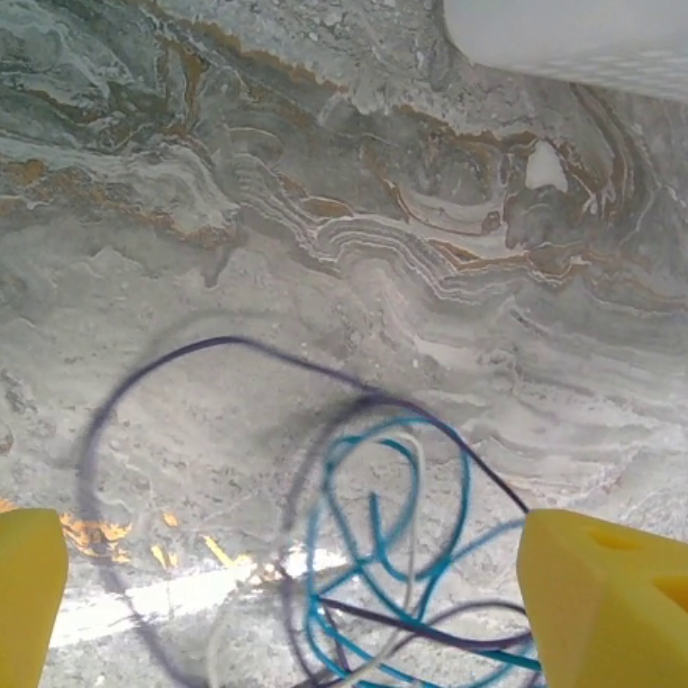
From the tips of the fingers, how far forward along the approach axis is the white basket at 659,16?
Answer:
7.5 cm
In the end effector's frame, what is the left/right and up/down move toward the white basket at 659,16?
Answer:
right by 7.7 cm and up by 7.3 cm
